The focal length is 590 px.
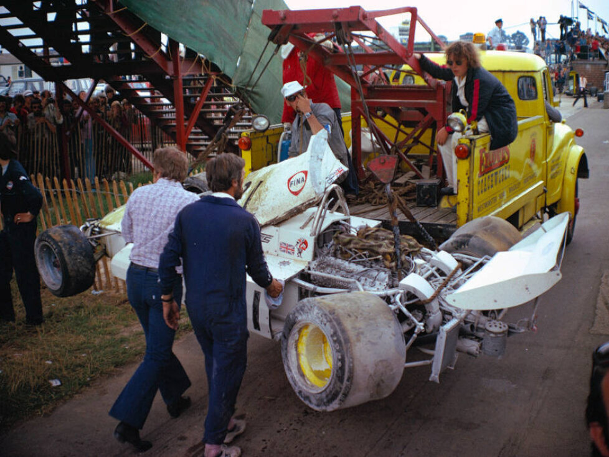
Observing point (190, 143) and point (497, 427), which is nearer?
point (497, 427)

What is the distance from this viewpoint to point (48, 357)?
5.45 m

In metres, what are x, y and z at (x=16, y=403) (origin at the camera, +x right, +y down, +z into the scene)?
(-2.27, 1.38, 4.65)

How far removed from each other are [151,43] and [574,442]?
29.5 feet

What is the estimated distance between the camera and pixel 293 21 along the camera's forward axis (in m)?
5.69

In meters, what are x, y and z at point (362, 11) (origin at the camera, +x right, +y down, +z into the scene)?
(0.53, -1.99, 5.40)

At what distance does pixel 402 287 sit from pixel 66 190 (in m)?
5.41

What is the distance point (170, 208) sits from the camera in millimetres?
4004

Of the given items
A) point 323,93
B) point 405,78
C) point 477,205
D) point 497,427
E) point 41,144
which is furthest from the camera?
point 41,144

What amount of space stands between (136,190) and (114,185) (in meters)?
4.01

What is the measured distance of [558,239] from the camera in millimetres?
4043

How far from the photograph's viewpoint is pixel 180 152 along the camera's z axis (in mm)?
4125

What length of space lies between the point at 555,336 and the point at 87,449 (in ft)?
14.0

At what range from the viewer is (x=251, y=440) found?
13.6 ft

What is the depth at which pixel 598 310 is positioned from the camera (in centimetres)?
624

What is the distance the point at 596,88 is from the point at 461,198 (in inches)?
1274

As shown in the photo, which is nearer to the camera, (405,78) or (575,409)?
(575,409)

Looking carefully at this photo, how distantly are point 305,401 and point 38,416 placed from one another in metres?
2.14

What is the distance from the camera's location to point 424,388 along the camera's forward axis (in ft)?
15.8

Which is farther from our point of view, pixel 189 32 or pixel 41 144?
pixel 41 144

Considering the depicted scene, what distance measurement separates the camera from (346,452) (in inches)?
156

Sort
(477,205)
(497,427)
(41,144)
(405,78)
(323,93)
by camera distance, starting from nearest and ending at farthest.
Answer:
(497,427) → (477,205) → (323,93) → (405,78) → (41,144)

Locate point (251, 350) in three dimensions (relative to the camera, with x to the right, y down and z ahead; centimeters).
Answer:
(-51, 117, 565)
